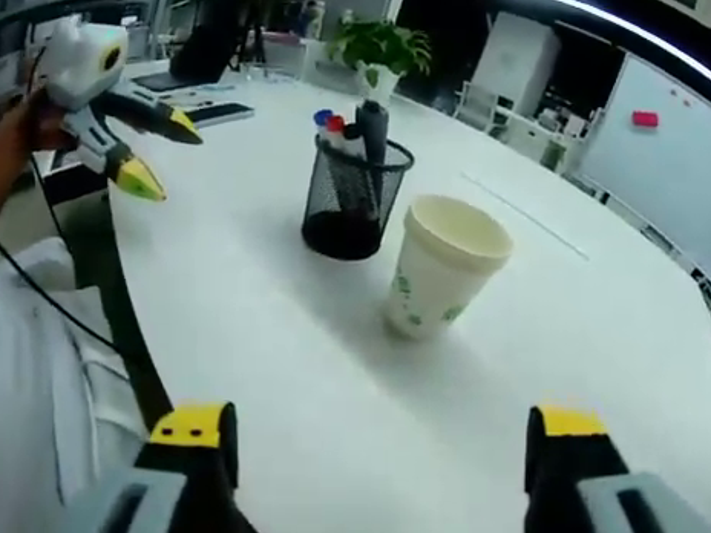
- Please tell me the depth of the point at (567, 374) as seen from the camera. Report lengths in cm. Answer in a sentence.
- The point at (567, 374) sits 23.8 cm from the camera.
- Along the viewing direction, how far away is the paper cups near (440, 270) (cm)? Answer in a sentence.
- The paper cups near (440, 270) sits 18.9 cm from the camera.
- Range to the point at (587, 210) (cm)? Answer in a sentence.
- Relative to the camera, the point at (587, 210) sits at a depth of 69.7 cm.
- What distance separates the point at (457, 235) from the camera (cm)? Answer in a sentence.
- The camera sees the point at (457, 235) at a depth of 21.5 cm.
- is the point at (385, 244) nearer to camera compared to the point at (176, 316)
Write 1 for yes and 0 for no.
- 0
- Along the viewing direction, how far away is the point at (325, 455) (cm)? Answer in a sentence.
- The point at (325, 455) lies at roughly 15.9 cm from the camera.
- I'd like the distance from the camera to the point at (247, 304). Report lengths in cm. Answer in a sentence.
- The point at (247, 304) is at a depth of 23.3 cm.
